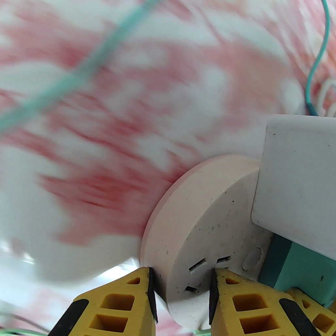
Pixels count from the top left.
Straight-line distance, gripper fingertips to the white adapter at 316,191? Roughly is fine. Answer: I'd put it at 69 millimetres.
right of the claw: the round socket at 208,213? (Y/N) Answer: Y
